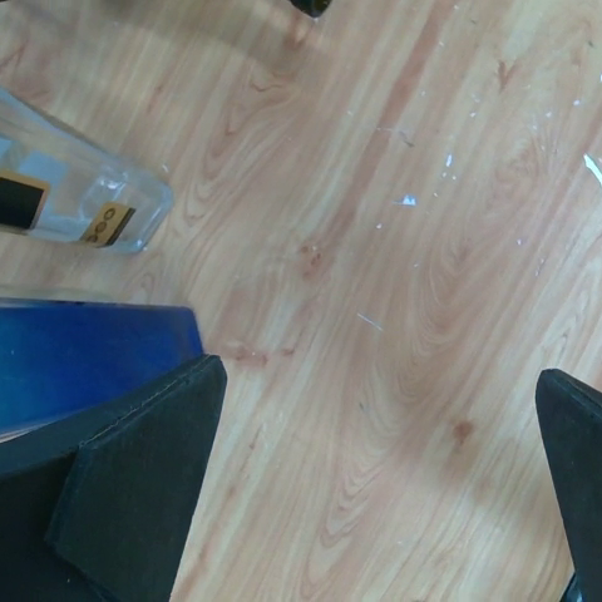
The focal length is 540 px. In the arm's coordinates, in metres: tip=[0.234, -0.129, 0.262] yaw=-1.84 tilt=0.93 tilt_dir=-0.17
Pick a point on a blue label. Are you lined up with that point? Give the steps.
Blue label: pixel (15, 364)
Going straight down, the gripper lands at: (427, 351)
Error right in the picture: about -0.183 m
Error up in the picture: about -0.006 m
Picture right, in the arm's axes = (cos(yaw), sin(yaw)) = (cos(-1.84), sin(-1.84)) = (-0.266, -0.964)
Picture up, in the arm's axes = (-sin(yaw), cos(yaw)) = (0.964, -0.266)
Move = error right * picture right + error up * picture up = -0.183 * (-0.266, -0.964) + (-0.006) * (0.964, -0.266) = (0.043, 0.178) m
New position = tip + move = (0.234, -0.129) + (0.043, 0.178) = (0.277, 0.049) m
Distance to move = sqrt(0.043^2 + 0.178^2) = 0.183 m
Lined up (within 0.02 m)? 0.183 >= 0.02, so no
